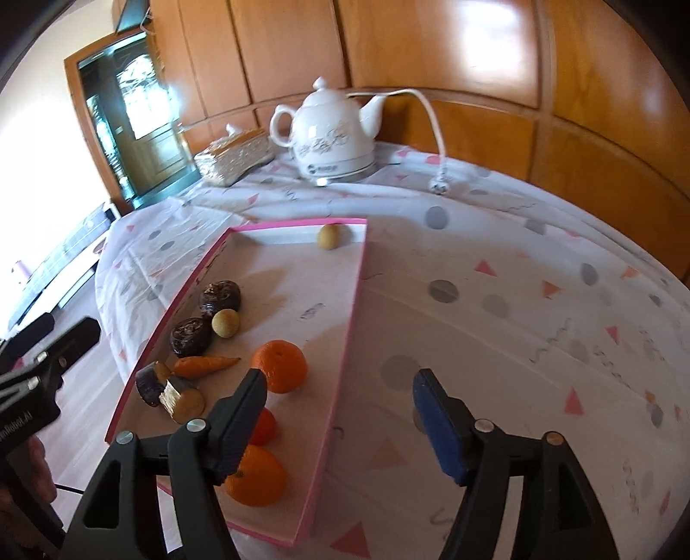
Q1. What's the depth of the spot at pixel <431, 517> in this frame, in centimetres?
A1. 11.6 centimetres

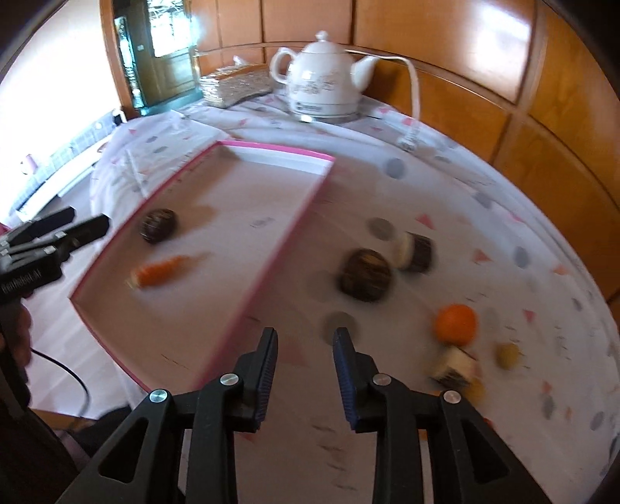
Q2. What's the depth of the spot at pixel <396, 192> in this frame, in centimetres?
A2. 27.3 centimetres

